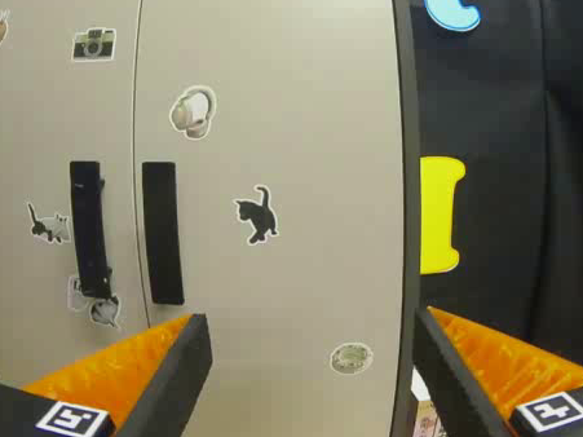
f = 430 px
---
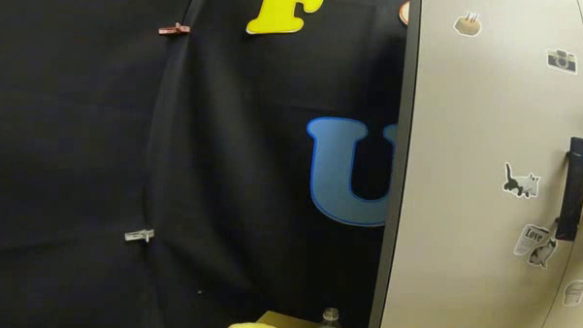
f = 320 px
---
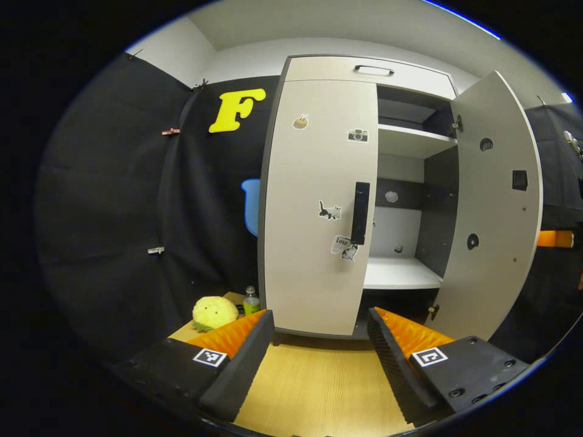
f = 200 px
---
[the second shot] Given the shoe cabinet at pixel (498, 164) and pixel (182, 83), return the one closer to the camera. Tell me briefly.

The shoe cabinet at pixel (498, 164) is nearer the lens.

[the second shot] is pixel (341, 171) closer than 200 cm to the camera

yes

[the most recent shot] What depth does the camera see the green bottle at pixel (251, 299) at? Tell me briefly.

Somewhere near 63.7 cm.

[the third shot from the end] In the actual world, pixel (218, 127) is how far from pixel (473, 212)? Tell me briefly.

~74.1 cm

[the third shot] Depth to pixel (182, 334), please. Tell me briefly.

It's 56.2 cm away.

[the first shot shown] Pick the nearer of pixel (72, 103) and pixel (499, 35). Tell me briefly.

Looks like pixel (72, 103).

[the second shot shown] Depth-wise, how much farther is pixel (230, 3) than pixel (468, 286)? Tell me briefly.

The gap is 55.5 cm.

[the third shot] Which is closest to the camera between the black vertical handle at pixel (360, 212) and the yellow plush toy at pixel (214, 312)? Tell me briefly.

The black vertical handle is closer to the camera.

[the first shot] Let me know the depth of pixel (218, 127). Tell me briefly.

Somewhere near 35.8 cm.

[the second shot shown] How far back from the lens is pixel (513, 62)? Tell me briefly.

It's roughly 31.1 cm from the lens.

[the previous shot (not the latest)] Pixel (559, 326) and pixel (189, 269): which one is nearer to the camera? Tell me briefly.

Pretty sure it's pixel (559, 326).

